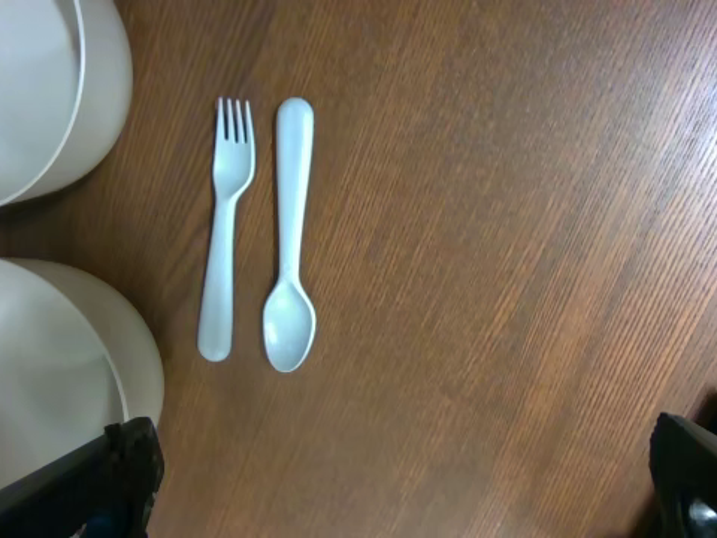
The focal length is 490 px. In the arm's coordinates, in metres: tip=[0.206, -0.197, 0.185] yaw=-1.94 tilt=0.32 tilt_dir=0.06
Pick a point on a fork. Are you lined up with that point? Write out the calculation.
Fork: pixel (233, 169)
Spot straight below the gripper: (439, 280)
Gap right in the image ~ -0.124 m
Gap up in the image ~ 0.065 m
Image right, in the arm's axes = (cos(yaw), sin(yaw)) = (cos(-1.94), sin(-1.94)) = (-0.361, -0.933)
Image up, in the arm's axes = (-sin(yaw), cos(yaw)) = (0.933, -0.361)
Move = gap right * image right + gap up * image up = -0.124 * (-0.361, -0.933) + 0.065 * (0.933, -0.361) = (0.105, 0.092) m
Target = tip + move = (0.206, -0.197) + (0.105, 0.092) = (0.311, -0.105) m
Length of the move = sqrt(0.105**2 + 0.092**2) = 0.140 m
Lined up (within 0.02 m)? 0.140 >= 0.02, so no
